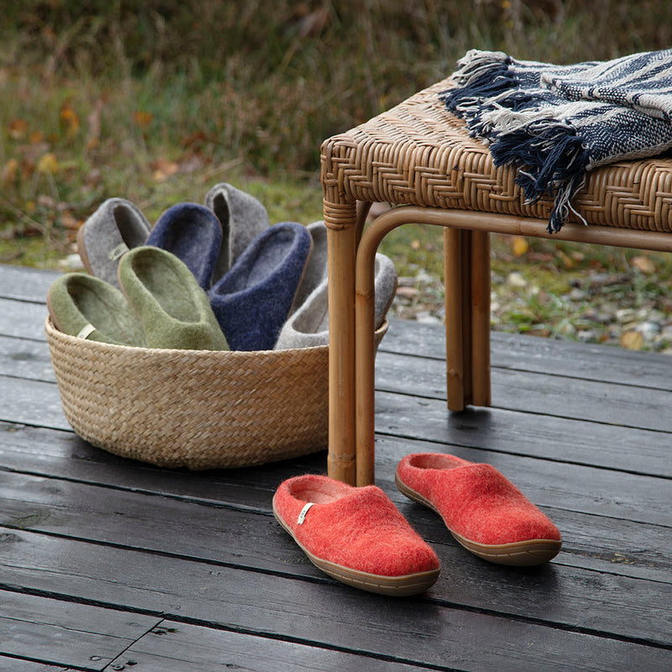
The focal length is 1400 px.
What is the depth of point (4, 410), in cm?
207.2
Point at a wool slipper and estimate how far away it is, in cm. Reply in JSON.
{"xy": [355, 535], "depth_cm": 164.9}
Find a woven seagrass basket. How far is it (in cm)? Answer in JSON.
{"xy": [193, 401], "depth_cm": 183.0}
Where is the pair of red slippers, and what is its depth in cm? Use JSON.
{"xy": [391, 541], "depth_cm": 162.7}
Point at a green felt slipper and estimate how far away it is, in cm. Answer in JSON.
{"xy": [169, 301], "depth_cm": 200.8}
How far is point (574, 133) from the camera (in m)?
1.56
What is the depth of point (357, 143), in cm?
170.1
